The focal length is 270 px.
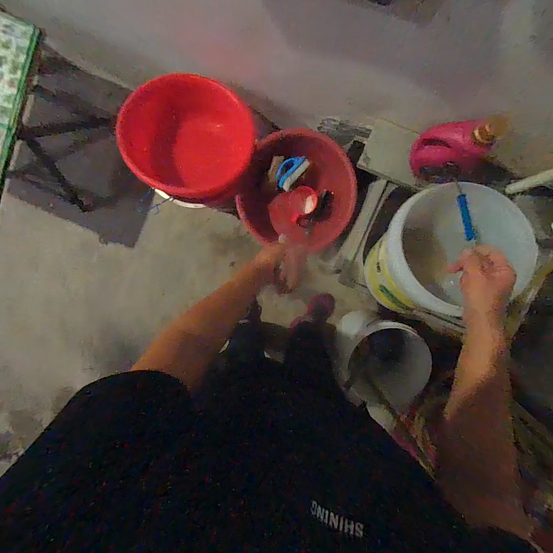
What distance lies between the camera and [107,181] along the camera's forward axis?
4.721 feet

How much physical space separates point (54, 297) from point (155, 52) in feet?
4.117

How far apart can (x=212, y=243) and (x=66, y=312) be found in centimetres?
82.8

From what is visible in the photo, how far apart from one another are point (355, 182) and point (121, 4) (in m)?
1.209

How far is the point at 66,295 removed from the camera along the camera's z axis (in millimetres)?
1367

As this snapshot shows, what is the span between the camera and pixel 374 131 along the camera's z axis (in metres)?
0.723

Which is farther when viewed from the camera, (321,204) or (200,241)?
(200,241)

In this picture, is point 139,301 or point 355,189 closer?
point 355,189

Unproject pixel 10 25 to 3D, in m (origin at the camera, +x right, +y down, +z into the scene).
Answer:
(-0.756, -0.713, 0.789)

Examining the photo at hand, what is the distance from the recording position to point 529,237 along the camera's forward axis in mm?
517

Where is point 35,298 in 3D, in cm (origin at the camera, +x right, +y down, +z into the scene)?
(-116.6, 10.4, 131.0)

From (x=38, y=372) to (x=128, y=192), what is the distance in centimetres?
101.1

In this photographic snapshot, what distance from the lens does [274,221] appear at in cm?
95.1

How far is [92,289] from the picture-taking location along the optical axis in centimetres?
139.9

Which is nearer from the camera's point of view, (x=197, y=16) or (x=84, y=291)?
(x=197, y=16)

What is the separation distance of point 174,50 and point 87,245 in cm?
102.8

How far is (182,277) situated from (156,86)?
2.701 feet

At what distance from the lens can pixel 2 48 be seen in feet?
2.566

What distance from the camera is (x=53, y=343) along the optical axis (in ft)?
4.414

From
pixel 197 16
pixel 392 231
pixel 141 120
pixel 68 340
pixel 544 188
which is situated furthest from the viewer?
pixel 68 340

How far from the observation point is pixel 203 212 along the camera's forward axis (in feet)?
4.169

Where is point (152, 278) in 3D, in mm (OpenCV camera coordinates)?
(-640, 10, 1399)

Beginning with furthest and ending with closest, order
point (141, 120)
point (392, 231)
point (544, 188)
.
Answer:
point (141, 120) > point (544, 188) > point (392, 231)
